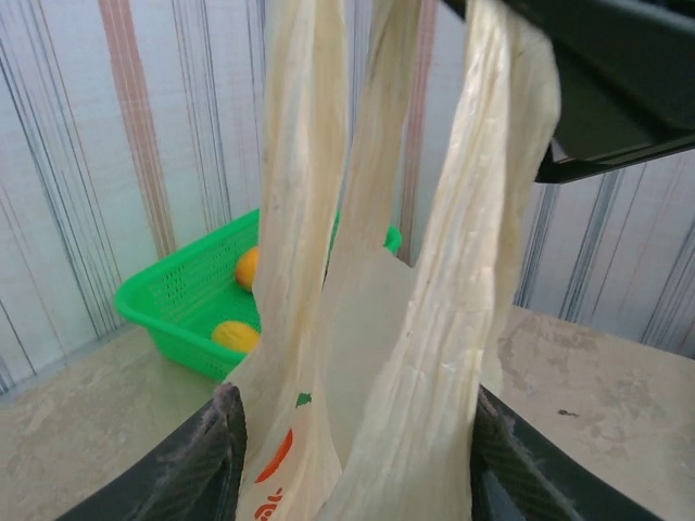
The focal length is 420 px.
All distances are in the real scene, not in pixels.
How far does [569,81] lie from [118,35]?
0.60m

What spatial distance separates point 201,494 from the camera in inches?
2.82

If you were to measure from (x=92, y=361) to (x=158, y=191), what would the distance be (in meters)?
0.26

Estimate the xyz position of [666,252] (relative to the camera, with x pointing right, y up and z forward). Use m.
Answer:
(0.447, 0.007, 0.579)

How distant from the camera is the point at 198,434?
72 mm

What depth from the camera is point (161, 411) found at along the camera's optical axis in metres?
0.47

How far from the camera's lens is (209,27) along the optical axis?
0.64 m

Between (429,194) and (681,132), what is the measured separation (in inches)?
25.95

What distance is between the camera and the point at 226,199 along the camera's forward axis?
759 mm

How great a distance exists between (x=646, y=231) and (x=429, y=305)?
2.131 feet

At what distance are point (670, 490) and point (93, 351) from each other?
0.67 metres

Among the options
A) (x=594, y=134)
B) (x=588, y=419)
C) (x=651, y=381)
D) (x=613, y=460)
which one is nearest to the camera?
(x=594, y=134)

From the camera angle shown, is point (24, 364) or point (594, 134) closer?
point (594, 134)

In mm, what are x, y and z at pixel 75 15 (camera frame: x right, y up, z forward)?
(-310, 280, 484)

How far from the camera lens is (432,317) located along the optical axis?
0.08 meters

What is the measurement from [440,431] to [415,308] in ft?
0.08

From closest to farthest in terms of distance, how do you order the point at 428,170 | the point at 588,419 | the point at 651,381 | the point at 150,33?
the point at 588,419, the point at 651,381, the point at 150,33, the point at 428,170

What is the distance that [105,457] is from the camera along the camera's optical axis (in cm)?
42.2

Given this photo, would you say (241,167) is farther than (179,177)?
Yes

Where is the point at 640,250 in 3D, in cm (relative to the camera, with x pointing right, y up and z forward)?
(42.2, 1.1, 59.5)

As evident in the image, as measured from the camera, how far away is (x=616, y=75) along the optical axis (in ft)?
0.26

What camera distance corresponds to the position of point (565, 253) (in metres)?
0.65
